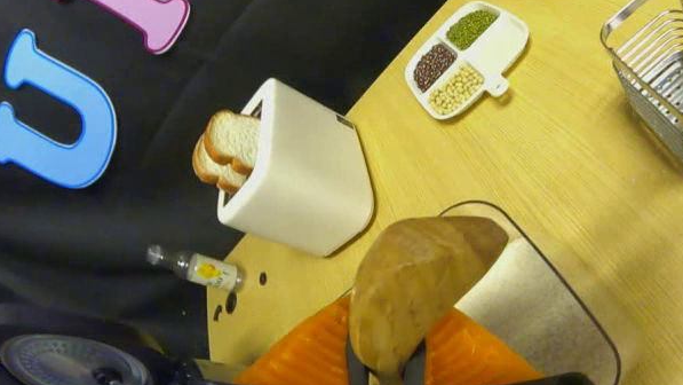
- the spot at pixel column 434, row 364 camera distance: 0.088 metres.
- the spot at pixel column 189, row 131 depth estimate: 0.652 metres.
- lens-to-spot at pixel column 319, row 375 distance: 0.086 metres.
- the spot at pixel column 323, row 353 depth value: 0.097 metres.
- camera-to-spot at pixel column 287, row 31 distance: 0.576 metres.
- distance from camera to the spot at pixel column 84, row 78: 0.524 metres.
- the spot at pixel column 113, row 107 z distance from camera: 0.577 metres.
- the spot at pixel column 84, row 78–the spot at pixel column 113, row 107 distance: 0.089 metres.
